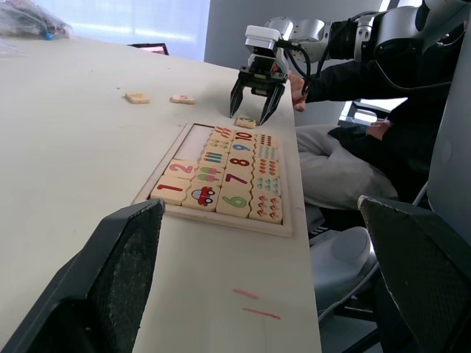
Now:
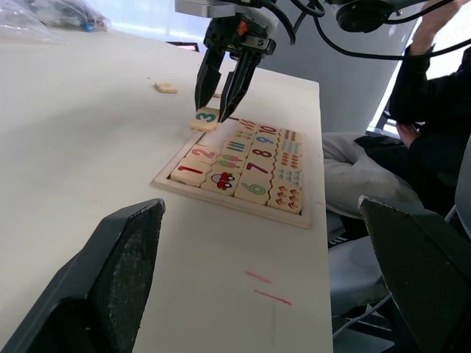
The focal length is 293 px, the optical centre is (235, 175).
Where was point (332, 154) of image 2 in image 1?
[308, 147]
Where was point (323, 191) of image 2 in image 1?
[302, 196]
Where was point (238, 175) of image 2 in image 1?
[218, 188]
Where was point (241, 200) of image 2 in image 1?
[223, 215]
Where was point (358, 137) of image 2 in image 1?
[331, 129]
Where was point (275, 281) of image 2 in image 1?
[262, 296]
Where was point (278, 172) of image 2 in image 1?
[257, 181]
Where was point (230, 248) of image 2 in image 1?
[216, 267]
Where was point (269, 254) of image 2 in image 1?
[255, 268]
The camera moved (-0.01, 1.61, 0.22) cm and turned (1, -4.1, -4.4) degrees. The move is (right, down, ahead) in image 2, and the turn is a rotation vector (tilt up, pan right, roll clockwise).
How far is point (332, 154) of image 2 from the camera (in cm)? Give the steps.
Match in image 1: (308, 147)
Lens distortion: small
Corrected for the turn = (308, 147) rotated by (-1, 4.1, 4.4) degrees = (332, 158)
Parallax in y = 158 - 154 = 4 px, too small to triangulate
Depth by eye ≈ 101.7 cm
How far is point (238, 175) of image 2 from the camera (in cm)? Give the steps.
Match in image 1: (218, 188)
Lens distortion: small
Corrected for the turn = (218, 188) rotated by (-1, 4.1, 4.4) degrees = (238, 193)
Parallax in y = 193 - 175 = 18 px
Pixels from centre = 193 - 175 = 18 px
Depth = (focal length × move down - pixels from centre × move ahead) / parallax = (293 × 1.61 - 18 × 0.22) / 18 = (471.73 - 3.96) / 18 = 467.77 / 18 = 26.0 cm
